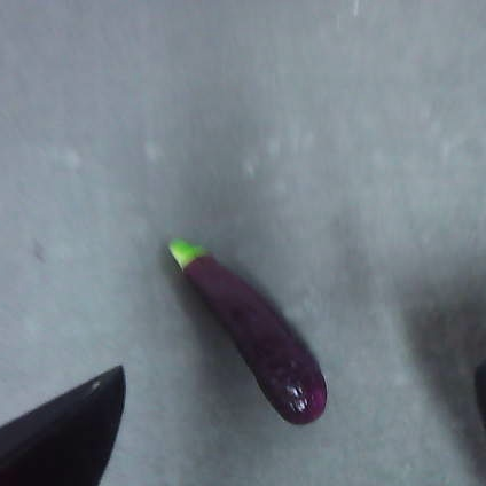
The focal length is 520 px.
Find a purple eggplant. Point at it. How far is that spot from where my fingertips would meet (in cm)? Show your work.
Where the fingertips would meet: pixel (301, 381), depth: about 13.3 cm
Purple eggplant: pixel (284, 367), depth: about 35.9 cm
Ahead = object depth - fingertip depth = 35.9 - 13.3 = 22.6 cm
Right of the fingertips: about -1.2 cm
Down from the fingertips: about 3.6 cm
Straight-line distance = sqrt(ahead^2 + right^2 + down^2) = sqrt(22.6^2 + (-1.2)^2 + 3.6^2) = 22.9 cm
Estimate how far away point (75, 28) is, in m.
0.490
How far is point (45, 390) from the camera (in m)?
0.371
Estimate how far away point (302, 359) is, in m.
0.365
